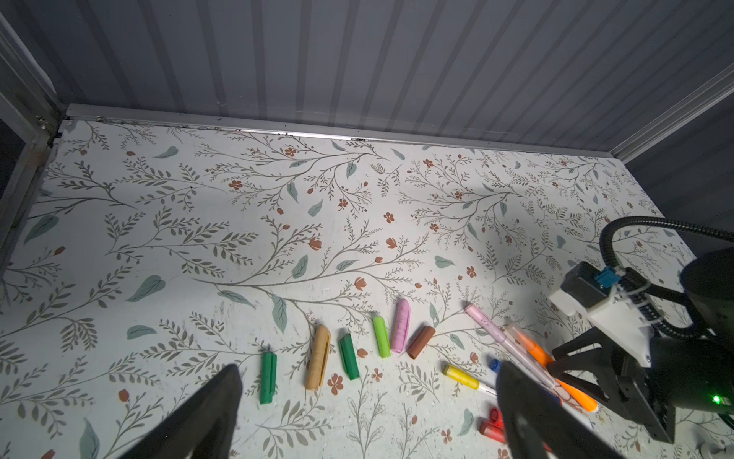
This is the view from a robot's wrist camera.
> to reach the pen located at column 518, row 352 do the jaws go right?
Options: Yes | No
Yes
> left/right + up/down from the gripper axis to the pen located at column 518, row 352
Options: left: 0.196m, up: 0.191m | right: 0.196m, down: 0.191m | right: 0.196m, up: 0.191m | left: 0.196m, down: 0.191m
right: 0.196m, down: 0.191m
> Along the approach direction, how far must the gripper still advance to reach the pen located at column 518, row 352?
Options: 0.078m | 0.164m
0.164m
